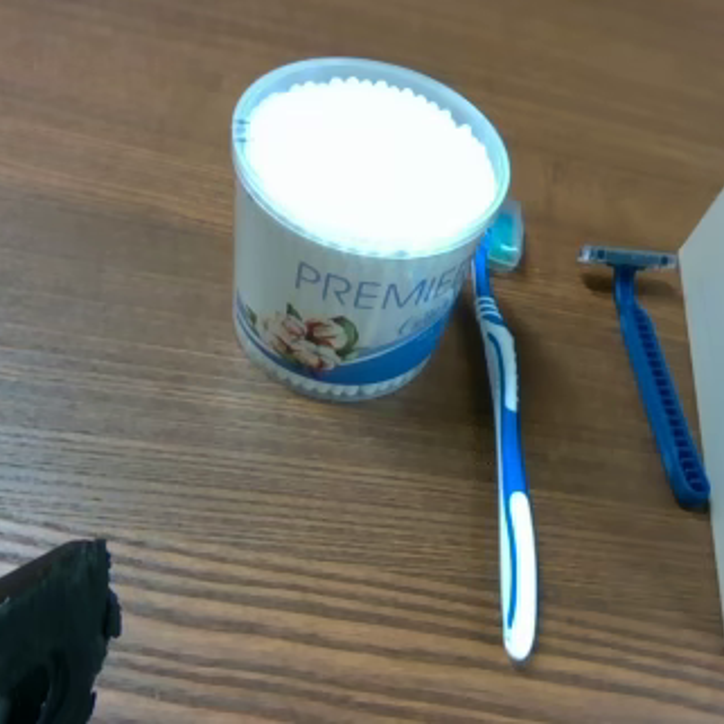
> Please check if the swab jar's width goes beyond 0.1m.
No
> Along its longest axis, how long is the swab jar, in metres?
About 0.108m.
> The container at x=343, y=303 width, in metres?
Looks like 0.071m.
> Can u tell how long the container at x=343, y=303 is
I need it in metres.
close to 0.108m
